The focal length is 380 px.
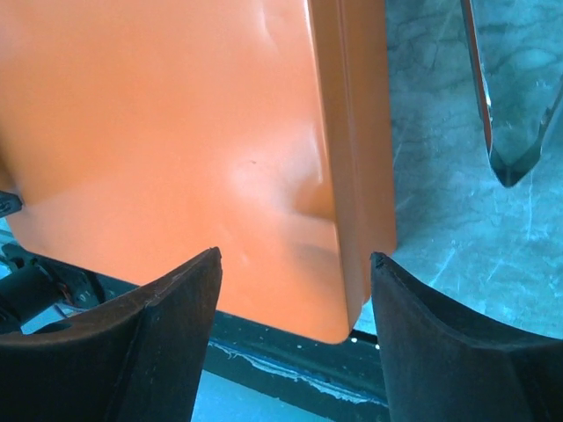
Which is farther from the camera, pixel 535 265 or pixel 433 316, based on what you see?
pixel 535 265

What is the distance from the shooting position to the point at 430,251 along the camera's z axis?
8.79 inches

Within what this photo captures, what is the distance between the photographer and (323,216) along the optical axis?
0.15 m

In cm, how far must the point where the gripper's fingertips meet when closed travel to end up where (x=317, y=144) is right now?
4.4

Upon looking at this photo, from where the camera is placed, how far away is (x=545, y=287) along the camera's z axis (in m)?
0.20

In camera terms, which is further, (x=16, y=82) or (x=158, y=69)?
(x=16, y=82)

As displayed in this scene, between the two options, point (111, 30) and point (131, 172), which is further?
point (131, 172)

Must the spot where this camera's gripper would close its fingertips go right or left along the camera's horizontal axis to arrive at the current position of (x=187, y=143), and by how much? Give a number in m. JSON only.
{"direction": "left", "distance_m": 0.047}

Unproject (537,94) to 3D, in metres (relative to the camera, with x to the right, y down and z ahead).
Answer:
(0.113, -0.051, 0.159)

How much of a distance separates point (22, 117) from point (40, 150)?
2.2 centimetres

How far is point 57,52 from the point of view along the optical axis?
0.641 ft

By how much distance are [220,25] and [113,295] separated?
41.7cm

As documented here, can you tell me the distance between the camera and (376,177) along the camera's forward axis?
189 millimetres

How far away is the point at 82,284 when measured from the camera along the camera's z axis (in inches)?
19.07

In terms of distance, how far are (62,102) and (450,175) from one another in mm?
211

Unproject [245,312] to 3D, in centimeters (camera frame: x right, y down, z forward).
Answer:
(-1.9, 5.5, 20.9)

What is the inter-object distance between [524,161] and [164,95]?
167mm

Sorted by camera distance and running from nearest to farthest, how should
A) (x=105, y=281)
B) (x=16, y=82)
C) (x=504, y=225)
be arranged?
(x=504, y=225), (x=16, y=82), (x=105, y=281)

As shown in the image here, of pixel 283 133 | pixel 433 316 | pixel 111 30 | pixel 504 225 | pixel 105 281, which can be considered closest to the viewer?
pixel 433 316

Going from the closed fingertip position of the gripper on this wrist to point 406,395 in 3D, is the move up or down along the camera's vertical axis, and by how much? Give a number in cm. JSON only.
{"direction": "down", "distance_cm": 2.2}

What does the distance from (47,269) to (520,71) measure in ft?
1.80

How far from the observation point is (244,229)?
0.18m

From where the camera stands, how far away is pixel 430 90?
0.18 meters

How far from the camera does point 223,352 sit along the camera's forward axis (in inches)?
15.70

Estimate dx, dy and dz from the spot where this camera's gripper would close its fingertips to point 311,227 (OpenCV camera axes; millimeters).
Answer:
(8, -11, 11)

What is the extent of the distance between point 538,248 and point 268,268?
0.14 metres

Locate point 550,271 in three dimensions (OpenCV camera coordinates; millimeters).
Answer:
(142, 32, 191)
